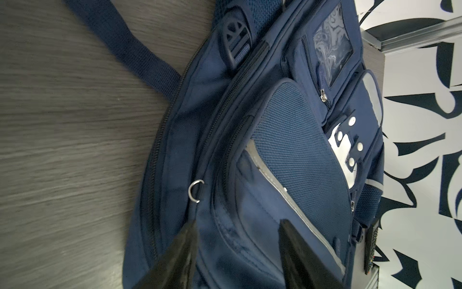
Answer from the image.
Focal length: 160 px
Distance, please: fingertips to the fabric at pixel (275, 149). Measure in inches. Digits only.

3.0

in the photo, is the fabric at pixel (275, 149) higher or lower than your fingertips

higher

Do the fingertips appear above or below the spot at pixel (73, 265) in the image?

above

